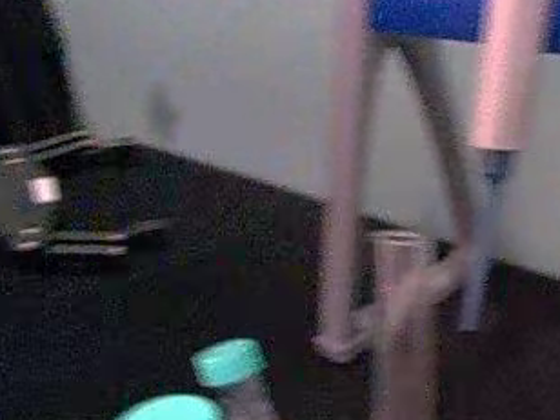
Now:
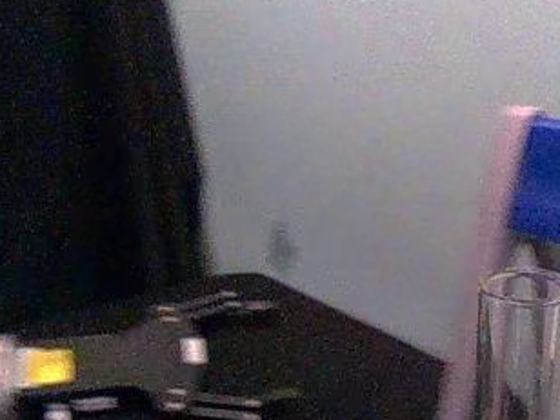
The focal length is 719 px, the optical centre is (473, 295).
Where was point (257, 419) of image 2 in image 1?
[121, 251]
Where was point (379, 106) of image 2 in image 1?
out of view
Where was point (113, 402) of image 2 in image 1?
out of view
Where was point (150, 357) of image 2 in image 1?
out of view
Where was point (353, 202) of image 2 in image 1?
[225, 48]
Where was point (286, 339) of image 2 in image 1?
[171, 201]
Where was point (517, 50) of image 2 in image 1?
out of view
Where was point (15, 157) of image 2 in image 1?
out of view
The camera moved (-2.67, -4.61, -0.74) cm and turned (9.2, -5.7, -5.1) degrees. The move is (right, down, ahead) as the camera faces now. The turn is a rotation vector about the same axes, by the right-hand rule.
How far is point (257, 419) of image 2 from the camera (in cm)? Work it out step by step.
Match in image 1: (121, 251)
Lens distortion: small
Corrected for the turn = (121, 251) rotated by (-9.2, 5.7, 5.1) degrees = (206, 339)
Parallax in y = 339 - 419 = -80 px
Pixels from centre = 339 - 295 = 44 px
Depth = (focal length * move down - pixels from centre * move ahead) / parallax = (719 * (-4.61) - 44 * (-0.74)) / (-80) = (-3314.59 - (-32.56)) / (-80) = -3282.03 / (-80) = 41.0 cm
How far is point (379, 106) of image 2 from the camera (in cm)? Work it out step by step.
Match in image 1: out of view, so can't triangulate
Depth ≈ 69.1 cm
